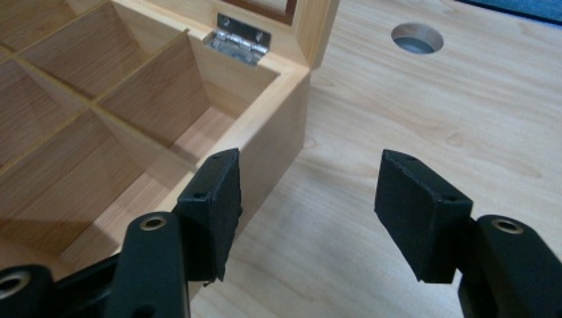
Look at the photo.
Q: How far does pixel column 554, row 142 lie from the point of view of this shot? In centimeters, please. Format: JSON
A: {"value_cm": 21.3}
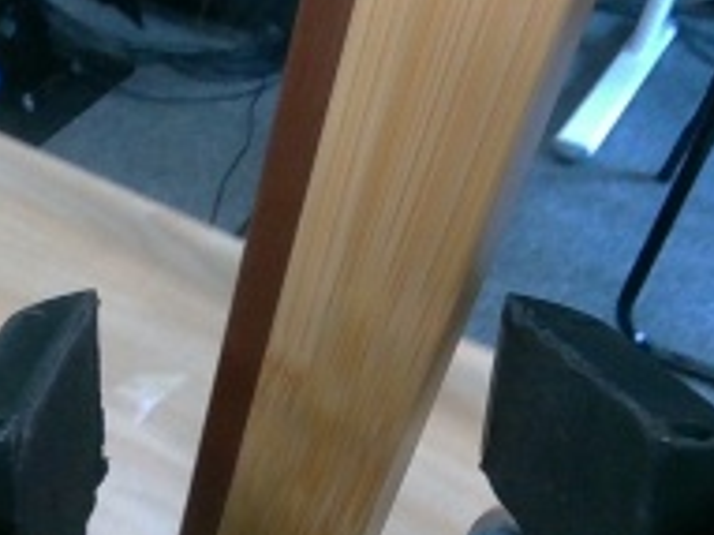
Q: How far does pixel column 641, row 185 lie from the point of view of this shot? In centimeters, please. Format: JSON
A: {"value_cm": 140.4}
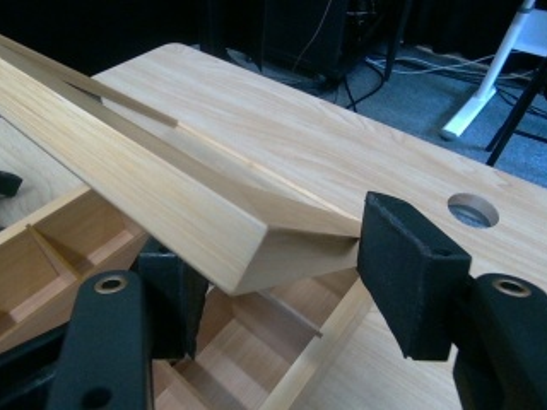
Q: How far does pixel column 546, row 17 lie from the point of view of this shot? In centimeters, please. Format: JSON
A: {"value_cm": 138.2}
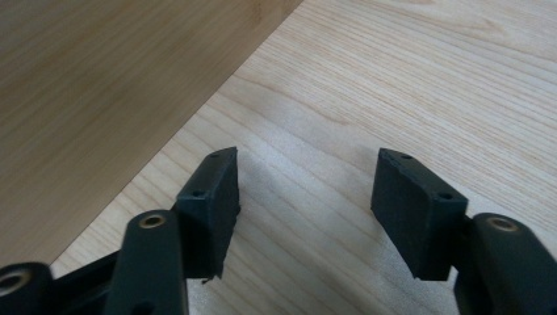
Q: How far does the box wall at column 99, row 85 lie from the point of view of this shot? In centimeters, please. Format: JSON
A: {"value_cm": 8.0}
